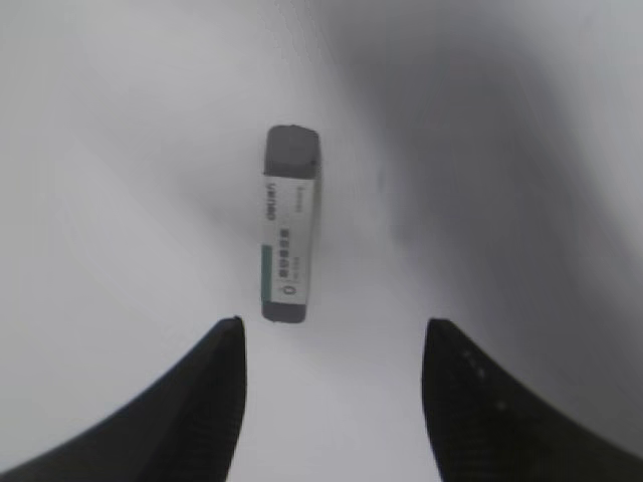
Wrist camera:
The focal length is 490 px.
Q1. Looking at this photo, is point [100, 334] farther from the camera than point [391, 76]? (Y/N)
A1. Y.

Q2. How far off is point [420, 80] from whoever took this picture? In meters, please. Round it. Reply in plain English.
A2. The photo places point [420, 80] at a depth of 0.15 meters.

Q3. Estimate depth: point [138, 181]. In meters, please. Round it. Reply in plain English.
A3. The camera is separated from point [138, 181] by 0.16 meters.

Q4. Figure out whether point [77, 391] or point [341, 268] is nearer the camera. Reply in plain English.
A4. Weighing point [341, 268] against point [77, 391] for camera distance, the nearer is point [341, 268].

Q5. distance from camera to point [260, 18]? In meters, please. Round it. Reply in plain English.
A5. The range from the camera to point [260, 18] is 0.14 meters.

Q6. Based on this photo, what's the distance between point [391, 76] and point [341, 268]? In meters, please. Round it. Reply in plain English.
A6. Measured in 3D, the distance from point [391, 76] to point [341, 268] is 0.07 meters.

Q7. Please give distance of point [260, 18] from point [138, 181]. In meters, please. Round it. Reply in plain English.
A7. As the crow flies, point [260, 18] to point [138, 181] is 0.07 meters.

